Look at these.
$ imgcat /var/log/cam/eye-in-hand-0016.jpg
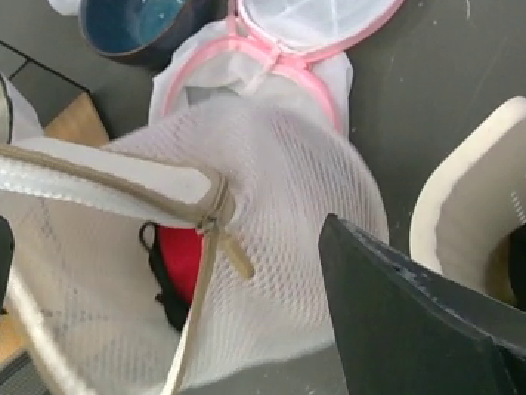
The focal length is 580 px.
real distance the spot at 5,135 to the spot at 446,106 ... 0.318 m
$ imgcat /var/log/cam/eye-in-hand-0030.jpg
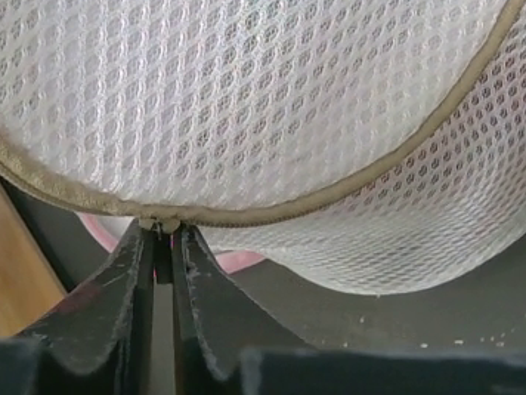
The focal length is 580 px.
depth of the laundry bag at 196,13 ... 0.109 m
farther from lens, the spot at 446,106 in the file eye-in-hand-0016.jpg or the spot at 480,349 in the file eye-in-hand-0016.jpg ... The spot at 446,106 in the file eye-in-hand-0016.jpg
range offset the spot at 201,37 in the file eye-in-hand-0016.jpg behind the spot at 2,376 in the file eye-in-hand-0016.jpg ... 0.137 m
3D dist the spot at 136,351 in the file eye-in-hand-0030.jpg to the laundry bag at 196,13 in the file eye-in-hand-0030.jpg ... 0.066 m
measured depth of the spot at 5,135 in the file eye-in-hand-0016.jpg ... 0.349 m
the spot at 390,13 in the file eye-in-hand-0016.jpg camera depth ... 0.462 m
